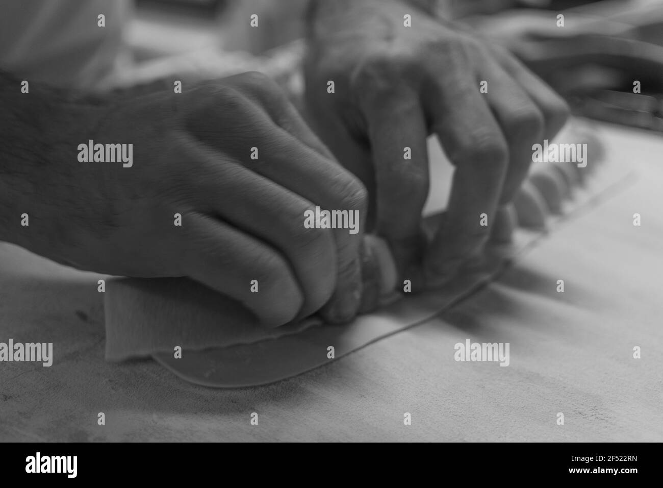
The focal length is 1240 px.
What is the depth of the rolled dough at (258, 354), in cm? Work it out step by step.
Endpoints: (105, 351), (632, 172)
Actual span ≈ 21.9 cm
Apparent span = √((632 − 105)² + (351 − 172)²) = 557 px
Depth = focal length × actual span ÷ apparent span = 1240 × 21.9 ÷ 557 = 48.8 cm
